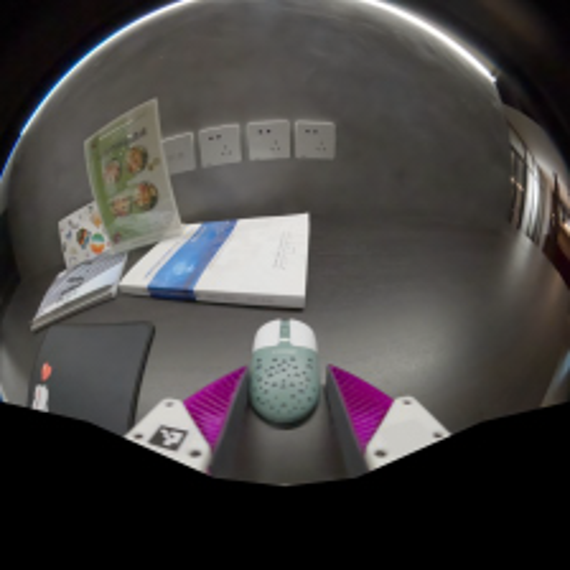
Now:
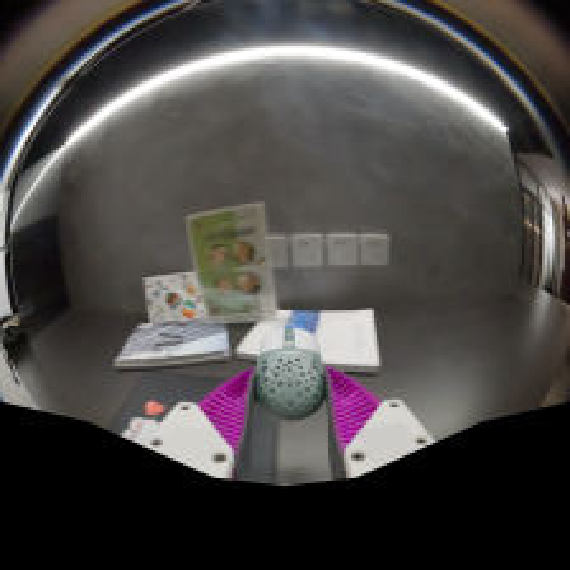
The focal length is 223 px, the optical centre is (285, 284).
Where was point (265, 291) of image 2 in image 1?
[165, 202]
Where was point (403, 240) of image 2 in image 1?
[355, 131]
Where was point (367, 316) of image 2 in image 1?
[300, 223]
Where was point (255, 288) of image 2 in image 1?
[152, 201]
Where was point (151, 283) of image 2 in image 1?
[64, 225]
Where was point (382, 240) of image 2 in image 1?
[325, 127]
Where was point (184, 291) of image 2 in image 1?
[91, 224]
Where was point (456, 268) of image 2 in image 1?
[429, 178]
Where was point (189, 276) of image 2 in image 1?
[94, 205]
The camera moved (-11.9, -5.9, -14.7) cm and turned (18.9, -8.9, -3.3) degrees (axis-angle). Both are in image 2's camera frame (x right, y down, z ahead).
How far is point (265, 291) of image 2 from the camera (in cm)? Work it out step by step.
Match in image 1: (165, 202)
Lens distortion: too large to triangulate
Depth ≈ 58.8 cm
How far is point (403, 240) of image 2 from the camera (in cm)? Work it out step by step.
Match in image 1: (355, 131)
Lens distortion: too large to triangulate
Depth ≈ 60.9 cm
